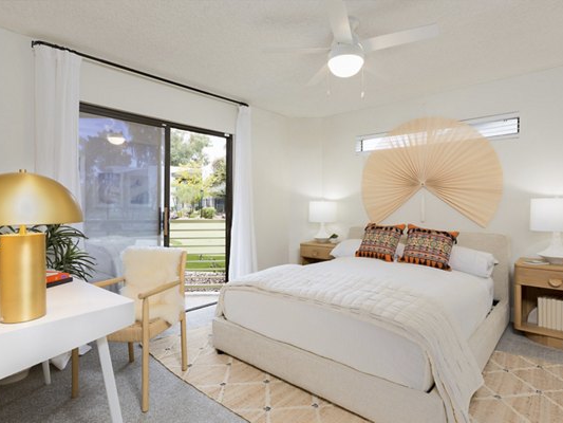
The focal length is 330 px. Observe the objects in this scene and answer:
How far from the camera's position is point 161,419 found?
190 cm

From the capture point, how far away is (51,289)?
5.65 ft

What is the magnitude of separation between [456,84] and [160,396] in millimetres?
4001

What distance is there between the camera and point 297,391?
7.06 ft

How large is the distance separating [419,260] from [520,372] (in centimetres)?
117

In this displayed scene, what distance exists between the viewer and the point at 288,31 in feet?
8.34

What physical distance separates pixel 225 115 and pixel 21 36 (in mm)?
2061

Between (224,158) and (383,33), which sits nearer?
(383,33)

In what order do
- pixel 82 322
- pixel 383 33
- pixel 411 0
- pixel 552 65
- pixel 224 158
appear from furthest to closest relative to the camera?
pixel 224 158 > pixel 552 65 > pixel 383 33 > pixel 411 0 > pixel 82 322

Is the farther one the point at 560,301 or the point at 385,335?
the point at 560,301

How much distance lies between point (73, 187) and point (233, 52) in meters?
1.80

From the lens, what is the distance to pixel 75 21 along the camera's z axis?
249cm

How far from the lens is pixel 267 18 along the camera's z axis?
2383 millimetres

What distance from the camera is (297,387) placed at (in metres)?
2.20

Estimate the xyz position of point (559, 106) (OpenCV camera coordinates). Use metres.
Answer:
(2.68, -1.01, 3.13)

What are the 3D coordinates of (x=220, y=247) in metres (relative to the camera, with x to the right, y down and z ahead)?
(-0.82, 0.49, 4.41)

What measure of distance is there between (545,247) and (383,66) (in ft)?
7.80

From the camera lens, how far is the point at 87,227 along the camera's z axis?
3.17 m

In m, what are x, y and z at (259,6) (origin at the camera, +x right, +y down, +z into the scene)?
(-0.15, -1.40, 2.25)

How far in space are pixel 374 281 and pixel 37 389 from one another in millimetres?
2394

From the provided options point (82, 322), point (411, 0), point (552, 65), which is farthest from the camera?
point (552, 65)

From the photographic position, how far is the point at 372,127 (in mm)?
4416
